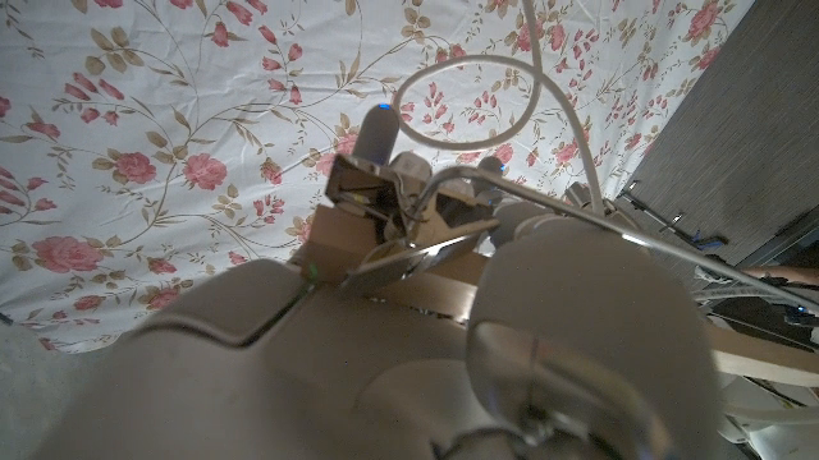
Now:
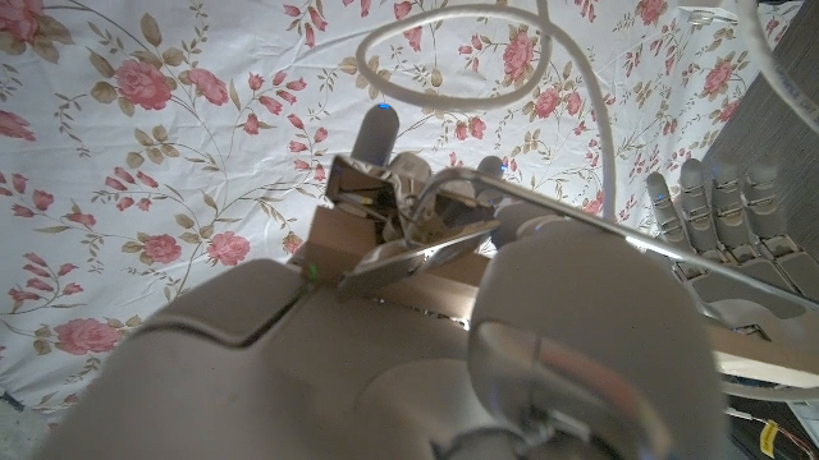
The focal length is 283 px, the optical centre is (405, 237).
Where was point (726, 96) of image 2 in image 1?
[707, 41]
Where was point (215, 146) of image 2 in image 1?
[182, 57]
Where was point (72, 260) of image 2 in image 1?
[40, 173]
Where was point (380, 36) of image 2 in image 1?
out of view
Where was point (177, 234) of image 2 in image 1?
[150, 153]
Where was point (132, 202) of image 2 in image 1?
[98, 114]
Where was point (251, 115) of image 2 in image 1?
[219, 24]
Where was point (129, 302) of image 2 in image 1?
[107, 221]
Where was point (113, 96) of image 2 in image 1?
out of view
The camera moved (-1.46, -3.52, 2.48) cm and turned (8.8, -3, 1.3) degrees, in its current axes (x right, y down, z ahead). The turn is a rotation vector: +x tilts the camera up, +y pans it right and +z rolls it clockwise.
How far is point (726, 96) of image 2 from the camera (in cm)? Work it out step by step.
Same point in image 1: (707, 41)
Lens distortion: small, but non-square pixels can throw off triangulation
Depth by eye ≈ 72.6 cm
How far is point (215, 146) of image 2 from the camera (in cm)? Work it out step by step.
Same point in image 1: (182, 57)
Lens distortion: small, but non-square pixels can throw off triangulation
Depth by eye ≈ 37.6 cm
